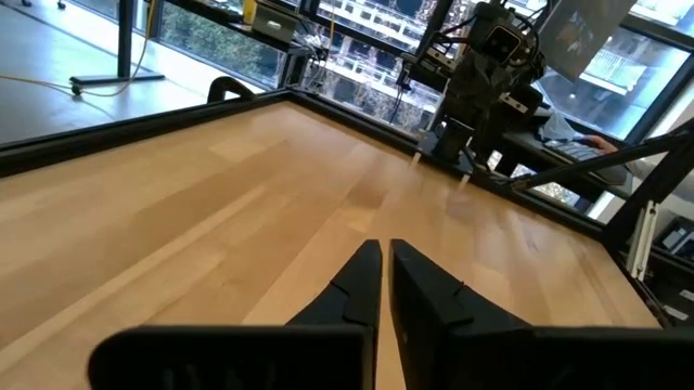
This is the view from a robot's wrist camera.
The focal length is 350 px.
(1) Compared with the surface at (65, 319), is the surface at (555, 248) closer to the camera?
Solution: No
(2) From the camera's point of view, how much farther is the surface at (384, 42) than the surface at (219, 215) (meters)?
Solution: Roughly 2.978 metres
(3) Find which of the surface at (215, 192) and the surface at (528, 195) lies farther from the camera.
Solution: The surface at (528, 195)
(4) Need depth of the surface at (54, 207) from the camera. Report lengths in meters.
Solution: Roughly 0.280 metres
